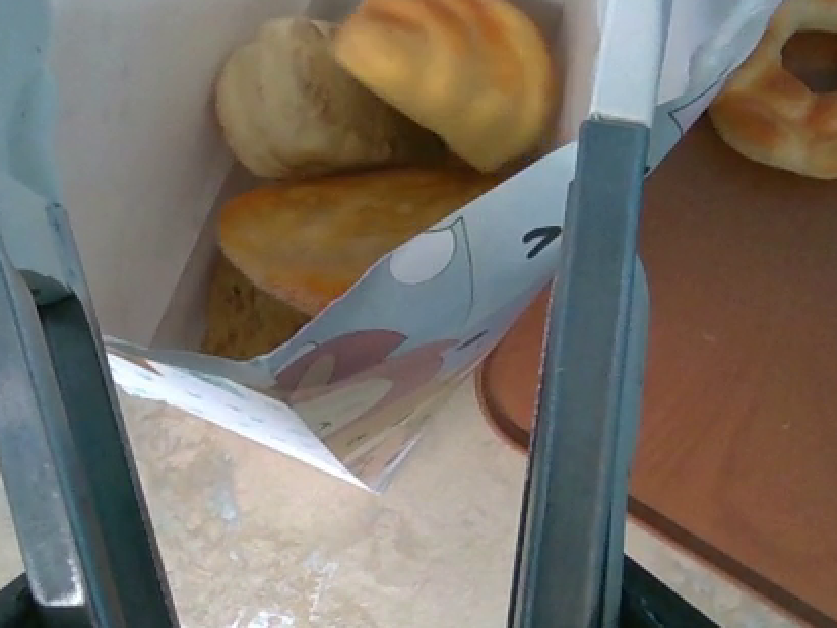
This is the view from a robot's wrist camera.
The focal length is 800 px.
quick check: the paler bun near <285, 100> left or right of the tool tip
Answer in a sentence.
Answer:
Aligning the TCP with the paler bun near <285, 100> requires a shift to the left.
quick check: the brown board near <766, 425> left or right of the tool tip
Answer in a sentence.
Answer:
Aligning the TCP with the brown board near <766, 425> requires a shift to the right.
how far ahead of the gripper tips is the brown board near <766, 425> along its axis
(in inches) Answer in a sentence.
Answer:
The along-axis distance from the fingertips to the brown board near <766, 425> works out to 8 inches.
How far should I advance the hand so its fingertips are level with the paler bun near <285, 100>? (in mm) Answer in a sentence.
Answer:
The axial distance from the jaws to the paler bun near <285, 100> is 226 millimetres.
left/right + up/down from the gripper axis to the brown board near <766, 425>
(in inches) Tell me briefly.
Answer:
It's 7 inches right and 5 inches down.
